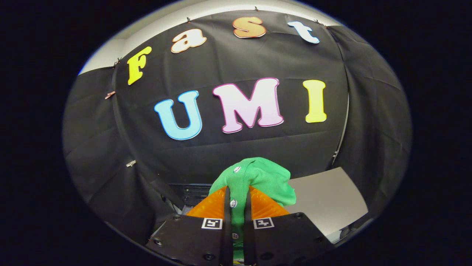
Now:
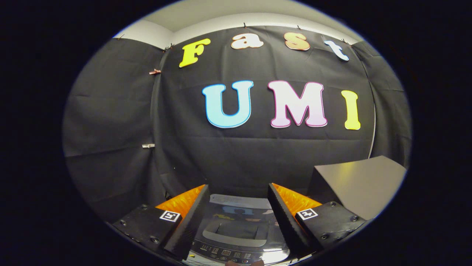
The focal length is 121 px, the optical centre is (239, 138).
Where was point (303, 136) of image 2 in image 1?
[259, 136]
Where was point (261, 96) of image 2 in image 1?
[210, 103]
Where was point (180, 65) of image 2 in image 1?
[128, 83]
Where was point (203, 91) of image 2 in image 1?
[155, 108]
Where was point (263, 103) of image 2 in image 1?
[213, 111]
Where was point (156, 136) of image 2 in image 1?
[133, 151]
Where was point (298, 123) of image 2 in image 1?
[251, 126]
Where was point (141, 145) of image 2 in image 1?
[126, 165]
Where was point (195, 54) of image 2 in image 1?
[139, 68]
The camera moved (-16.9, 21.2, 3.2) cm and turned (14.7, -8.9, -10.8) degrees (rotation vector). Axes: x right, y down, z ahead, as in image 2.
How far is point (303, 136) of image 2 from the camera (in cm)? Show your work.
In image 1: (259, 136)
Lens distortion: too large to triangulate
Depth by eye ≈ 62.2 cm
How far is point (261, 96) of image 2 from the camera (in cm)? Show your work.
In image 1: (210, 103)
Lens distortion: too large to triangulate
Depth by eye ≈ 64.6 cm
